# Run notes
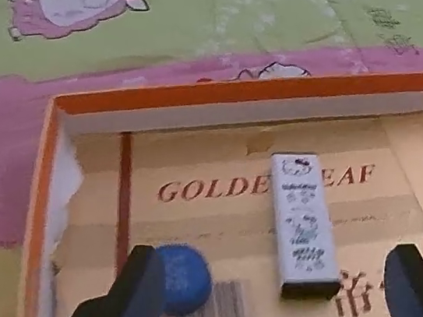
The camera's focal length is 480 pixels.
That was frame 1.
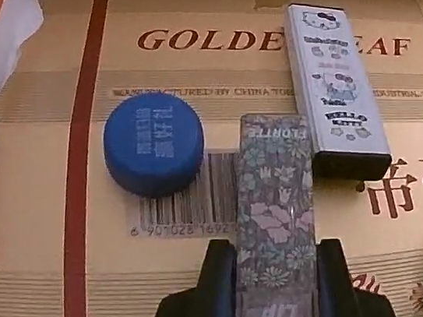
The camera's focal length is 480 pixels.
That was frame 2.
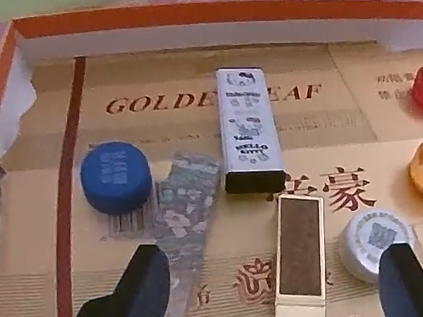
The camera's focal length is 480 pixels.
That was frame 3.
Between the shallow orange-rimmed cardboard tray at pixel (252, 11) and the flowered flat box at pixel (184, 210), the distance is 0.13 meters.
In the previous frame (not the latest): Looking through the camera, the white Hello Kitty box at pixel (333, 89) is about 0.15 meters away.
